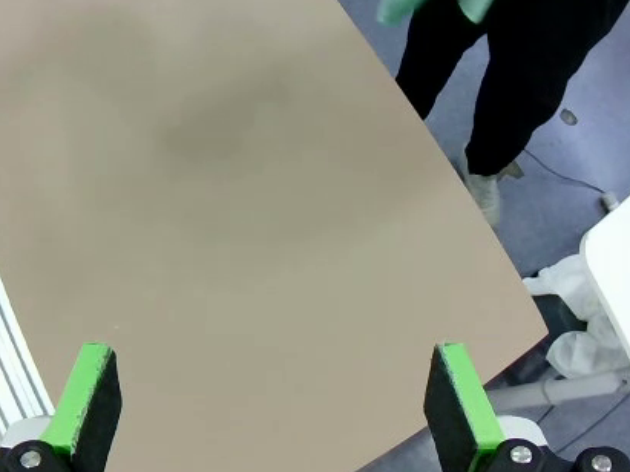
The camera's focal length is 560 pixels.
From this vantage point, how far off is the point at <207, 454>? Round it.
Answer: Seen from the camera, the point at <207, 454> lies at a depth of 23 in.
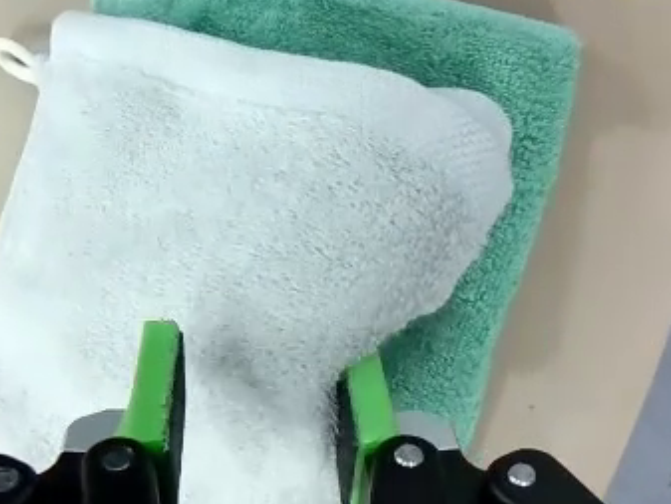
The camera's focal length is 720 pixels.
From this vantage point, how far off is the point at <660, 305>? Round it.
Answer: Seen from the camera, the point at <660, 305> lies at a depth of 9 in.
